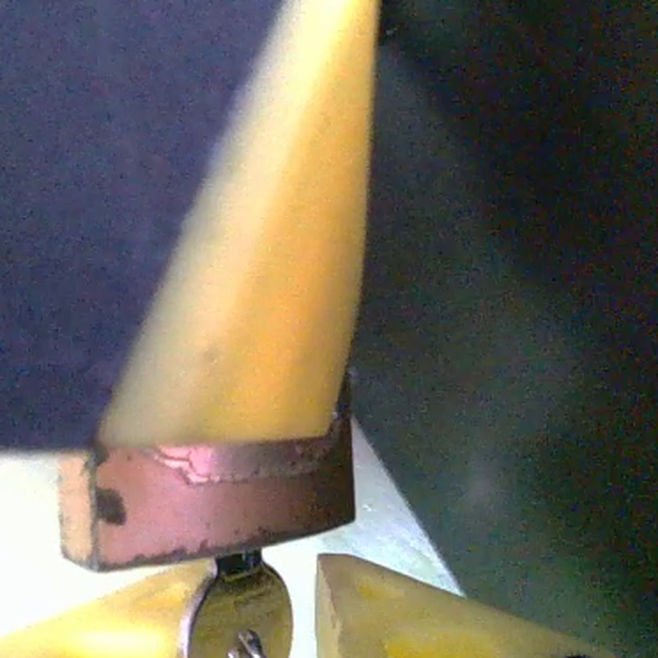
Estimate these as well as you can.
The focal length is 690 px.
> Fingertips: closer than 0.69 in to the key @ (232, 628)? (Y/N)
N
